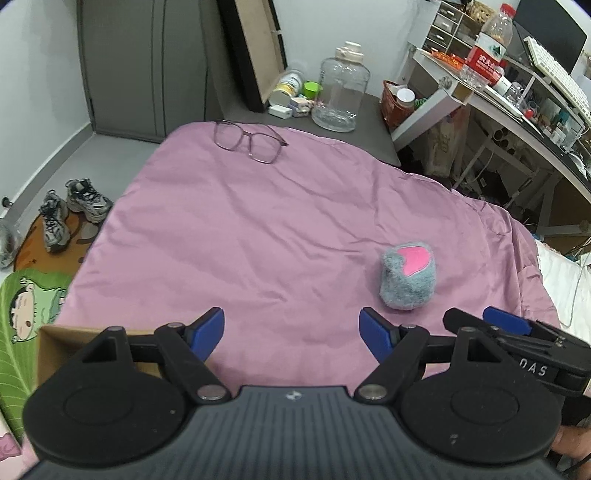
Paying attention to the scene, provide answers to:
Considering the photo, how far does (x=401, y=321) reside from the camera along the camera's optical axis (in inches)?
13.01

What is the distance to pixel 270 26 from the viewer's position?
0.671m

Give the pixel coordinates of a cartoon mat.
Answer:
[22,310]

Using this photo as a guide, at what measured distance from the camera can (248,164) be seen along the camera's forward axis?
0.439 m

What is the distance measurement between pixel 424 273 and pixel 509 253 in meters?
0.311

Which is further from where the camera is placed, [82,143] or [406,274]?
[82,143]

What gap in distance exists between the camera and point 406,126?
609 millimetres

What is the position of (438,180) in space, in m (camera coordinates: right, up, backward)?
(0.502, 0.227, -0.835)

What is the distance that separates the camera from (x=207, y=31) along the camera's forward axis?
42.4 cm

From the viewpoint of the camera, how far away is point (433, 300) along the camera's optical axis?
0.354 metres

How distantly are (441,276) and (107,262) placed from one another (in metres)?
0.479

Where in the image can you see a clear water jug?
(341,96)

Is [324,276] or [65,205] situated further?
[65,205]

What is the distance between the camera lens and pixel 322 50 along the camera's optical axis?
762 mm

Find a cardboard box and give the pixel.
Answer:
(55, 354)

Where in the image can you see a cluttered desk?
[517, 92]

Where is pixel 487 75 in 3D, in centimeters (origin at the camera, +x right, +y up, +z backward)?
(38.1, 33.3, -35.5)

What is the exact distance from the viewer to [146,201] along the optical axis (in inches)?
14.19

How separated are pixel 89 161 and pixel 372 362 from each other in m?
1.395

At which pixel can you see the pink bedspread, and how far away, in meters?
[258,229], 0.371 meters

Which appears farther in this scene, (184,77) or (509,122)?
(184,77)

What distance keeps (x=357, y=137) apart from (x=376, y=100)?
32.3 cm
